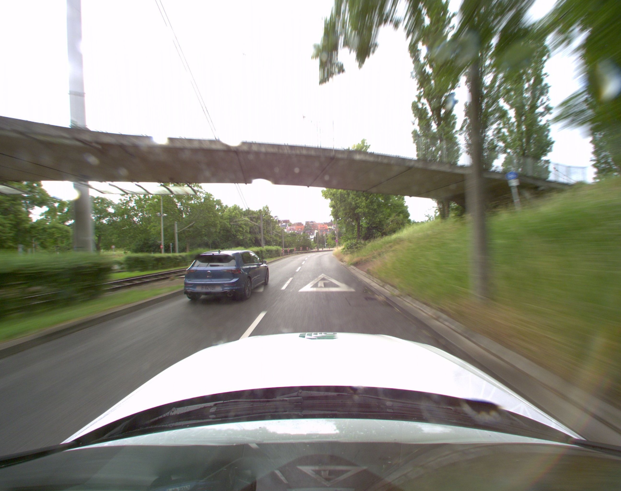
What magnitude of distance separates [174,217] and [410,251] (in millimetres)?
47391

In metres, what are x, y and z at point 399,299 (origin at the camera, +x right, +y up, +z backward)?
(2.19, -1.42, -6.04)

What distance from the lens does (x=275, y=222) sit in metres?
76.4

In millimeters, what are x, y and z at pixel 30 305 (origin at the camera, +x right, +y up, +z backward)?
(-6941, -1466, -5661)

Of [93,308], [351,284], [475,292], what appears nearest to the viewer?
[475,292]

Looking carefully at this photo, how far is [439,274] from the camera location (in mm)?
5301

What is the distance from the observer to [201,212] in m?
46.4

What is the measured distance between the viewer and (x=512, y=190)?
13.8 meters

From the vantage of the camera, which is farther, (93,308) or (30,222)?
(30,222)

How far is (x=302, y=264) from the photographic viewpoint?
20.4 meters

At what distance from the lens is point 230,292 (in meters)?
5.71

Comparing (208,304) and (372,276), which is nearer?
(208,304)

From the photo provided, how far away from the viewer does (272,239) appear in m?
72.0

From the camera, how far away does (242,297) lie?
5.75 meters

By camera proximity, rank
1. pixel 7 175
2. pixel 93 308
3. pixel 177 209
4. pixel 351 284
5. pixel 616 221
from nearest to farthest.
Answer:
pixel 616 221, pixel 93 308, pixel 351 284, pixel 7 175, pixel 177 209

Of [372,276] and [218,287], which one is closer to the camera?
[218,287]

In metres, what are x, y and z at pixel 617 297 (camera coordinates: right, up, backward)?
(2.95, -0.51, -2.27)

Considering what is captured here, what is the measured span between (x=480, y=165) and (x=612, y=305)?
2.55 meters

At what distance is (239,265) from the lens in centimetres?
648

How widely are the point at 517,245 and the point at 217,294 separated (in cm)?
675

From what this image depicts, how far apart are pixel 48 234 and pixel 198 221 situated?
83.4 ft

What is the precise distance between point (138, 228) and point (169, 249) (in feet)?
29.8

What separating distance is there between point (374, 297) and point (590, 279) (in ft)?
15.3
